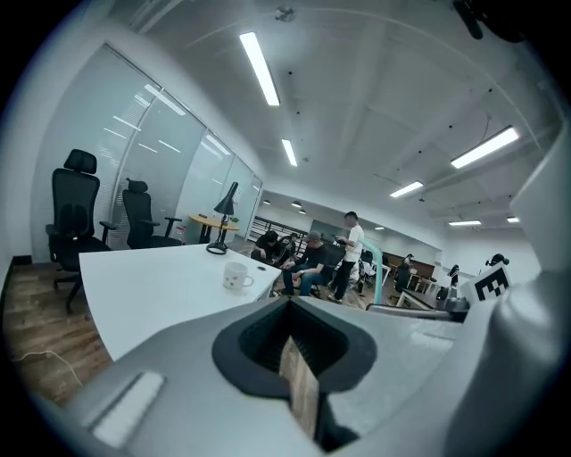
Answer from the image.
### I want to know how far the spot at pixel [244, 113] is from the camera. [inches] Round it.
99 inches.

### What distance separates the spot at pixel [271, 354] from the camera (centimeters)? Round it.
7 centimeters.

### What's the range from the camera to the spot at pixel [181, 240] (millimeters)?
2056 millimeters.

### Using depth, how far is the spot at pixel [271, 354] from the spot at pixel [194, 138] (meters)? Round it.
2.86 meters.

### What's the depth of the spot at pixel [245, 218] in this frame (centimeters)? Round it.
454 centimeters.

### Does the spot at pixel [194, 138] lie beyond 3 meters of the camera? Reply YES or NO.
NO.

